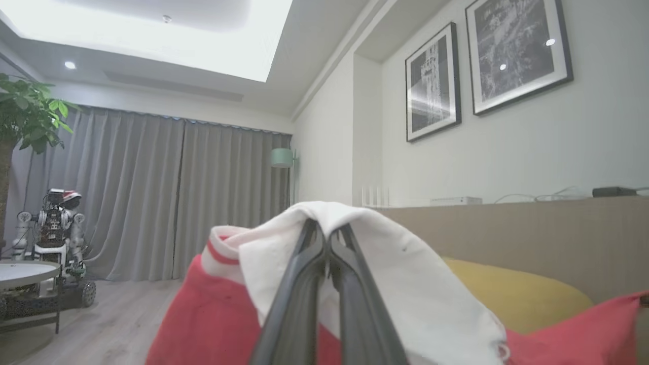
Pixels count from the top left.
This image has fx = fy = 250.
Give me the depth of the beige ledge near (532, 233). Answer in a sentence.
The range from the camera to the beige ledge near (532, 233) is 0.746 metres.
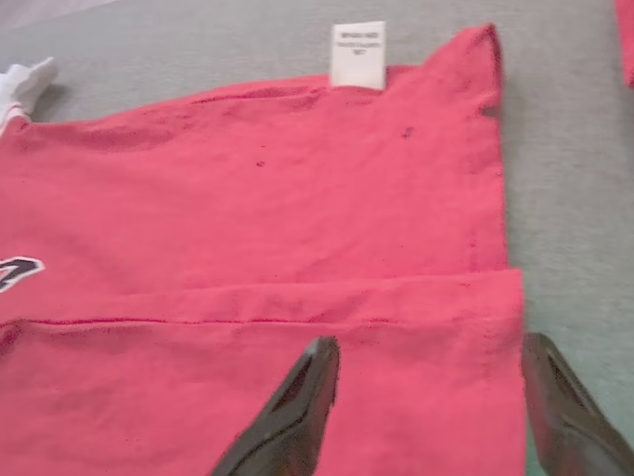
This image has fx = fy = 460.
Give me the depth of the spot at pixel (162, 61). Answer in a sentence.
The range from the camera to the spot at pixel (162, 61) is 0.328 metres.
